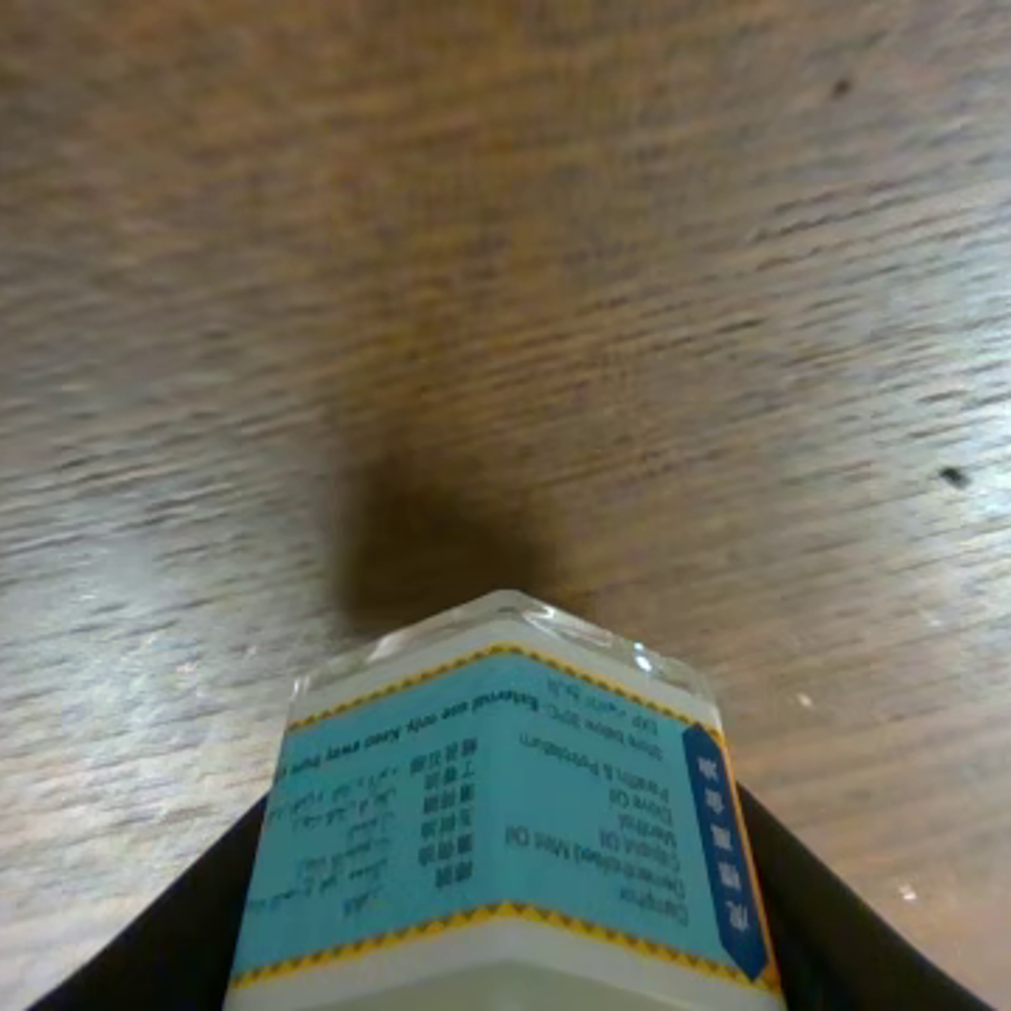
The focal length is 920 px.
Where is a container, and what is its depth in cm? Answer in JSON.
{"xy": [506, 866], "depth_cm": 6.4}
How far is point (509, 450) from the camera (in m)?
0.089
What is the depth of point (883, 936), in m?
0.064
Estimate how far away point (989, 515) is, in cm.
9.8
